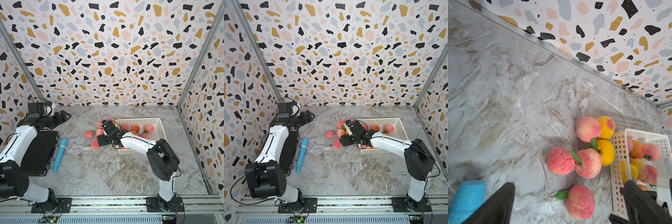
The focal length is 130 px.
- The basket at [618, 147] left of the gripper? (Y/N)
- N
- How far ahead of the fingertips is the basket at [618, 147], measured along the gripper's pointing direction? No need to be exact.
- roughly 26 cm
